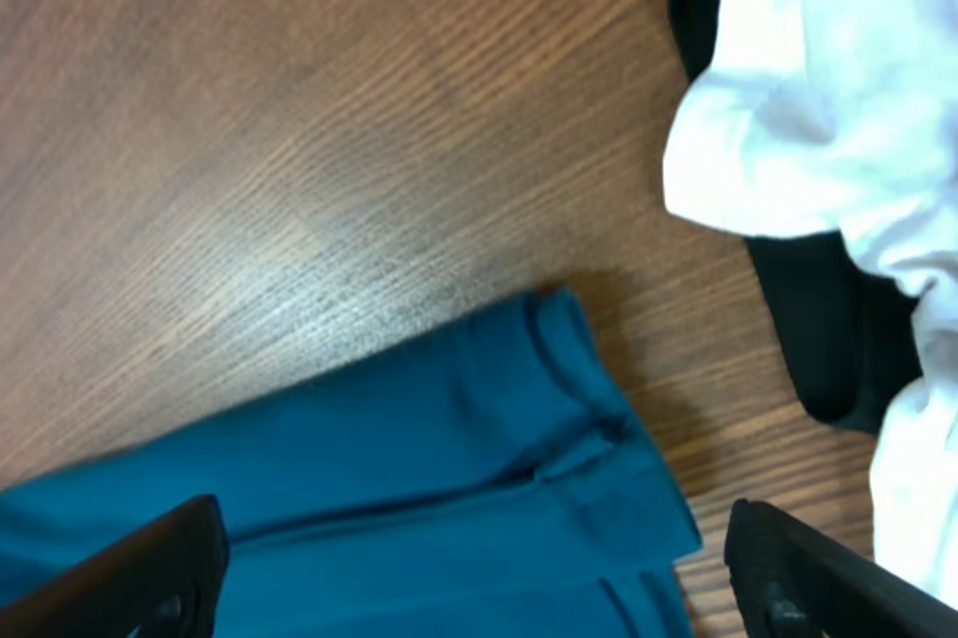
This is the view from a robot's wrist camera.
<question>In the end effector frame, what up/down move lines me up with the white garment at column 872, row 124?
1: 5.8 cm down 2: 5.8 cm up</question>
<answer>2</answer>
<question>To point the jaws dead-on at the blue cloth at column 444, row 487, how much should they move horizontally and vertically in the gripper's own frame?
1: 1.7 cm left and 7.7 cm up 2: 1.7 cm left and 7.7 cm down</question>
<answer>2</answer>
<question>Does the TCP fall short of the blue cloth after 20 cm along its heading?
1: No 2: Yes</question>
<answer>1</answer>
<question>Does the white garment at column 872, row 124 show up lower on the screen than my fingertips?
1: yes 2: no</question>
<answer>2</answer>
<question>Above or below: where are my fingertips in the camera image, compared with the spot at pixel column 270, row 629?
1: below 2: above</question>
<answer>2</answer>
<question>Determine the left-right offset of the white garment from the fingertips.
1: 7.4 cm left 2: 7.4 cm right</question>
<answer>2</answer>
